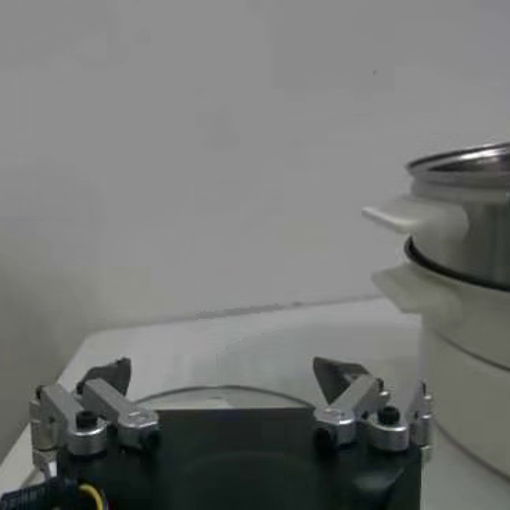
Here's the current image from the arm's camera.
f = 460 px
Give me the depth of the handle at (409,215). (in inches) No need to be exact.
12 in
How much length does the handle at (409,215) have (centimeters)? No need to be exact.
8 cm
